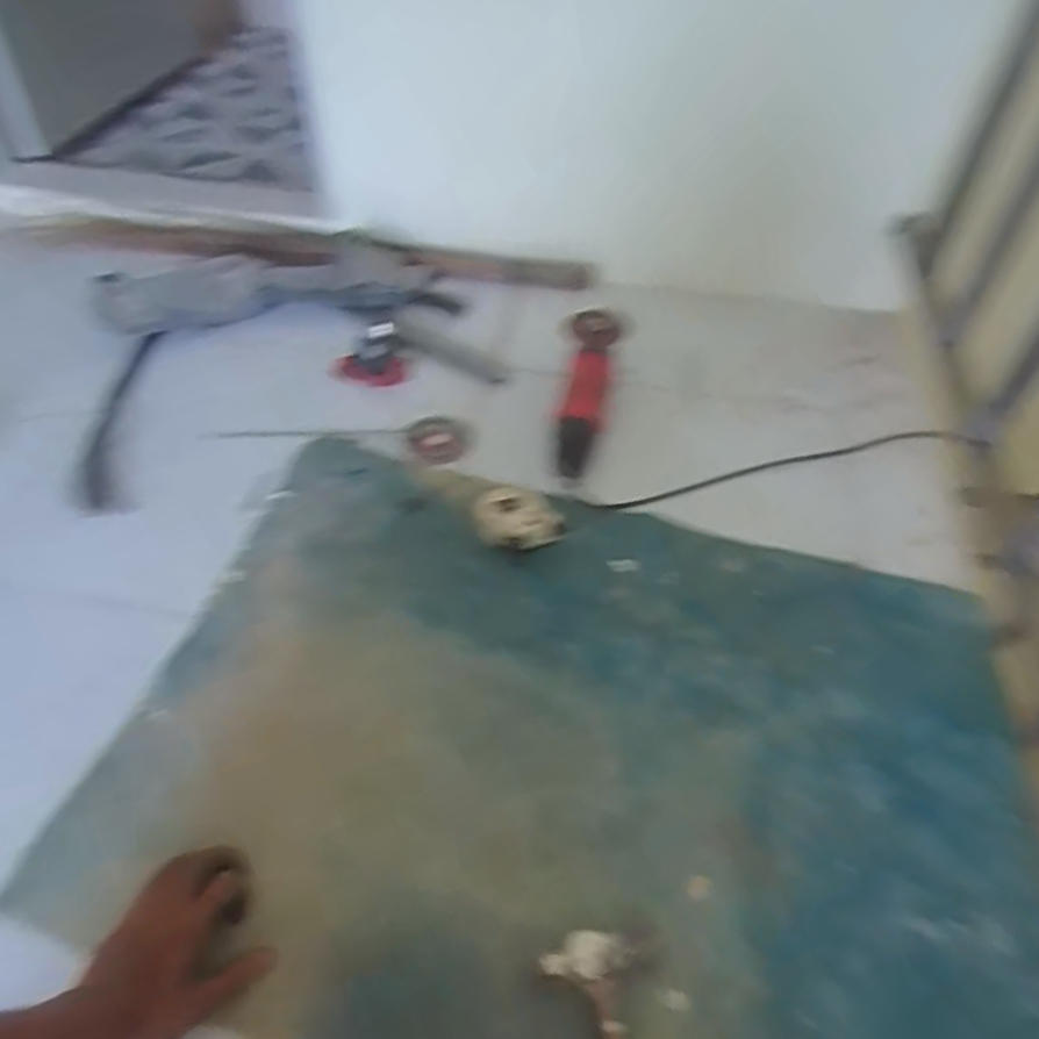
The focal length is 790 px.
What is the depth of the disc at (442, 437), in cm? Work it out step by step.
Edges: (404, 440), (473, 440)
True size ≈ 9.1 cm
Apparent size = 473 − 404 = 69 px
Distance = focal length × true size ÷ apparent size = 790 × 9.1 ÷ 69 = 104.2 cm
